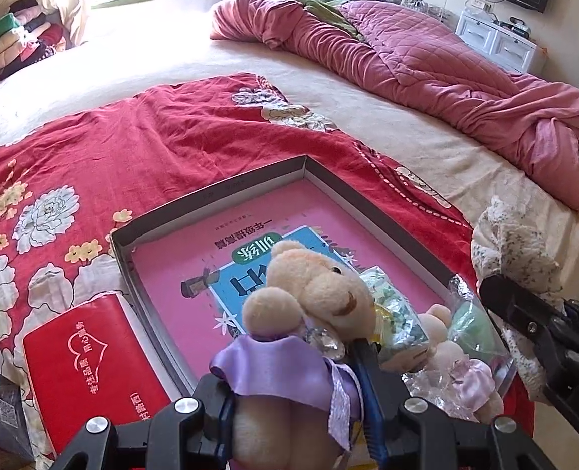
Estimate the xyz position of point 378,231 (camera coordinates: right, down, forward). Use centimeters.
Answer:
(8.8, -0.4, 29.8)

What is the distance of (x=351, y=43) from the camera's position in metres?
0.697

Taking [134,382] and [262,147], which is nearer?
[134,382]

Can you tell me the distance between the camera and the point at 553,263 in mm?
102

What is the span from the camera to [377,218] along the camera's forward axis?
0.294 metres

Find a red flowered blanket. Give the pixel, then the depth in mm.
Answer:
[55, 158], 375 mm

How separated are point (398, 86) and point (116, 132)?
22.02 inches

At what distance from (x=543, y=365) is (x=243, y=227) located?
0.261 meters

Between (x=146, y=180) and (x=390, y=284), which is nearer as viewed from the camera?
(x=390, y=284)

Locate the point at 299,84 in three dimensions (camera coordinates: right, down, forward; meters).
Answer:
(0.018, -0.332, 0.620)

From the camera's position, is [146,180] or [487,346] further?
[146,180]

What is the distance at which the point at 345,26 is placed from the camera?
811 mm

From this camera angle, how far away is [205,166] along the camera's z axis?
0.360m

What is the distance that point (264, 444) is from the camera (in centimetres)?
7.0

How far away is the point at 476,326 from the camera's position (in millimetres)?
188

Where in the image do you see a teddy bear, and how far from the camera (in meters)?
(306, 298), 0.111 meters

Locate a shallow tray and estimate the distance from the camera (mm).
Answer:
(216, 198), 298 mm

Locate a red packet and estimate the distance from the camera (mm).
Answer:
[90,364], 115 mm

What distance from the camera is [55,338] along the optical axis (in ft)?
0.388

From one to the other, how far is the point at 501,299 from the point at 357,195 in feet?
0.654

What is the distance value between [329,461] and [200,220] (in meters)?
0.252
